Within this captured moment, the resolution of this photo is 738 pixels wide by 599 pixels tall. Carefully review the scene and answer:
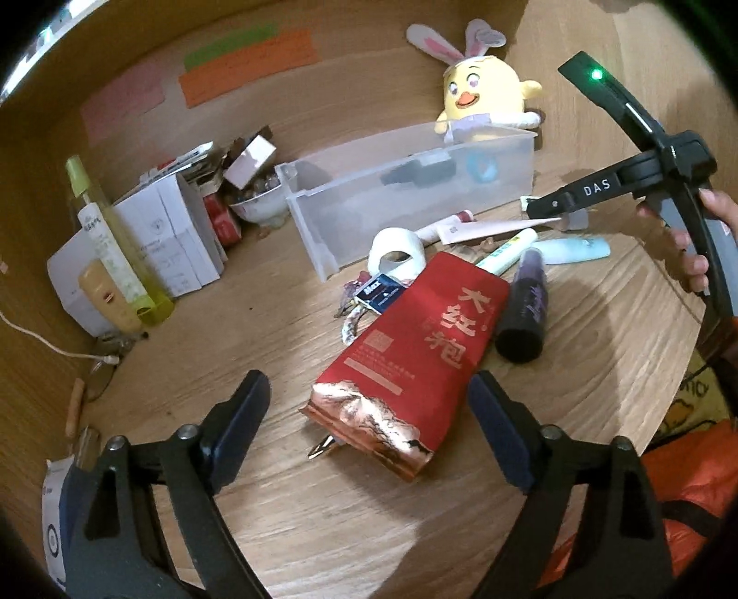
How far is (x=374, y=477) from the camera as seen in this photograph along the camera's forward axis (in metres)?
0.11

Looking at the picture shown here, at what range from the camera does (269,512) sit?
0.10m

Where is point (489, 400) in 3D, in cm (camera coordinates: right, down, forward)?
(4.2, 3.6, 8.8)

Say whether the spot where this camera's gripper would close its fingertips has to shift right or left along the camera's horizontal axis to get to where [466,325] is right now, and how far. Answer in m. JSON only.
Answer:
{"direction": "right", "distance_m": 0.049}

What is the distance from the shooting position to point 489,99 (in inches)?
12.60

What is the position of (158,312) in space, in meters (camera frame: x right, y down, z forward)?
(-0.235, 0.016, 0.255)

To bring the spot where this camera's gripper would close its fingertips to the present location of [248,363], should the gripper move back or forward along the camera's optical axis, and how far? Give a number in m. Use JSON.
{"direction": "forward", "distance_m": 0.054}

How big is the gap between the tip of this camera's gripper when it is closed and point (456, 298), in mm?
61

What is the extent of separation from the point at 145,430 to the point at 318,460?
0.15m

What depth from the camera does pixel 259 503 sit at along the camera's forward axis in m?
0.11

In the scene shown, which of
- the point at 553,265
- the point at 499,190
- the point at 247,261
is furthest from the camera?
the point at 247,261

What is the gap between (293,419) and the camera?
0.14 m

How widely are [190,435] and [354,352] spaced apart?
7.5 centimetres

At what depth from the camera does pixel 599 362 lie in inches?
4.55

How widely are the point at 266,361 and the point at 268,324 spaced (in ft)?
0.12

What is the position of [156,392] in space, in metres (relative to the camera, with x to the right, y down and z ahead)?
(-0.179, 0.080, 0.180)

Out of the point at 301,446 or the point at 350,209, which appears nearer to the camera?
the point at 301,446

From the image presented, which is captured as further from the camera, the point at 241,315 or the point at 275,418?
the point at 241,315

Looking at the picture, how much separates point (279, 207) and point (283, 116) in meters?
0.16

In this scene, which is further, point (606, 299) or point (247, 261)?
point (247, 261)

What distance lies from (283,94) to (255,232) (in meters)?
0.22

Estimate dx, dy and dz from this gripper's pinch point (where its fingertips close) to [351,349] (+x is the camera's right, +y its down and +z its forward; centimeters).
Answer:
(-0.7, -1.2, -0.9)

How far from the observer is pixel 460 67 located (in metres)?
0.33

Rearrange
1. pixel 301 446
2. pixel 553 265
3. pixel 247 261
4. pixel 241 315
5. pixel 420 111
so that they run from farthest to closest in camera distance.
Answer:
1. pixel 420 111
2. pixel 247 261
3. pixel 241 315
4. pixel 553 265
5. pixel 301 446

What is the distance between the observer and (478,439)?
0.367 feet

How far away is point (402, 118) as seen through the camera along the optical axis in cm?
43.0

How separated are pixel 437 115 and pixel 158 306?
1.790 ft
